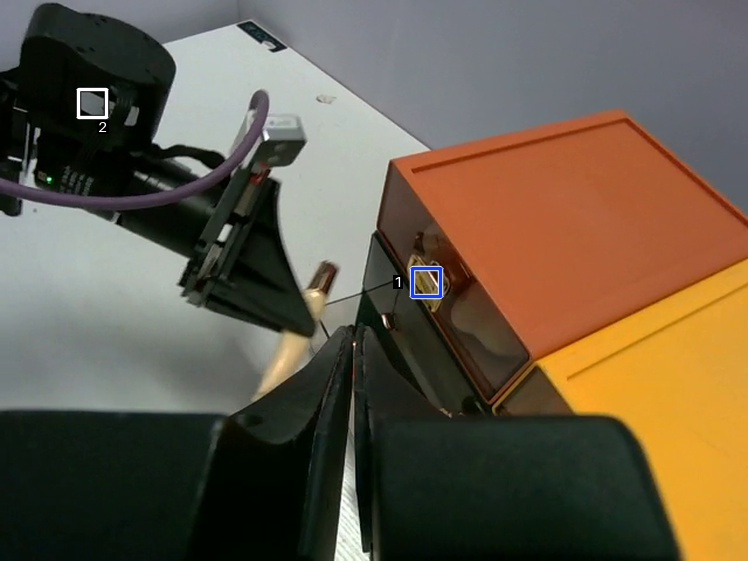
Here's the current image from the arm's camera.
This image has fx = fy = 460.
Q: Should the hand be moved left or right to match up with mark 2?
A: Left
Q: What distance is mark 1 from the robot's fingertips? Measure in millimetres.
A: 164mm
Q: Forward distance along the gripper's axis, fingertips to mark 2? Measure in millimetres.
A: 153mm
